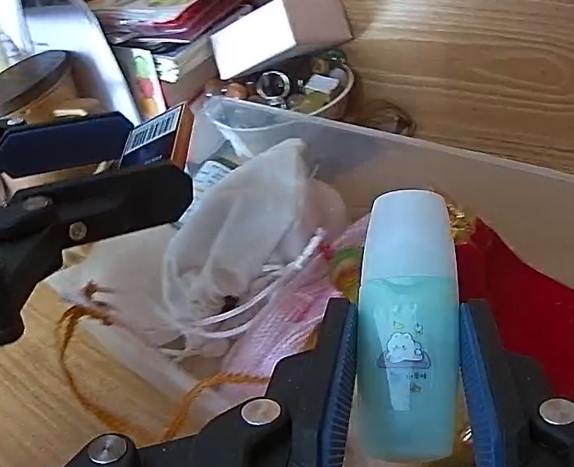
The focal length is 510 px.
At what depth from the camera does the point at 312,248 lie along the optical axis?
8.09 inches

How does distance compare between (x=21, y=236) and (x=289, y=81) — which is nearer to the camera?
(x=21, y=236)

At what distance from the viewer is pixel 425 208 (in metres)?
0.132

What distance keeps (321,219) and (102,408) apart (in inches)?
6.34

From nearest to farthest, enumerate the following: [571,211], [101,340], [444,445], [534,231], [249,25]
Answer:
[444,445] → [571,211] → [534,231] → [101,340] → [249,25]

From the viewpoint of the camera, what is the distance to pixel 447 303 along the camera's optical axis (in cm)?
11.6

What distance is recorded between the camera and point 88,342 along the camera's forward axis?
294mm

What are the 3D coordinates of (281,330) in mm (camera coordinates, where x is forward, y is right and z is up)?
(186, -3, -36)

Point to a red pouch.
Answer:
(526, 304)

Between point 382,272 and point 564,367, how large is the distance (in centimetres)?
8.3

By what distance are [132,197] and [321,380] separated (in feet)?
0.256

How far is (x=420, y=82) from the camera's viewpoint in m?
0.355

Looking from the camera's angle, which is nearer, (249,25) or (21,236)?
(21,236)

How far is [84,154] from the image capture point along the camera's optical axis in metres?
0.186

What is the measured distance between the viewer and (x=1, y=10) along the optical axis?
0.313m

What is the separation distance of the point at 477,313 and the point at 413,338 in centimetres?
1.6

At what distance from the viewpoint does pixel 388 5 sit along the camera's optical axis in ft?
1.081

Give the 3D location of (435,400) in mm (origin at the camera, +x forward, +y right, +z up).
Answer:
(107, 32, -39)
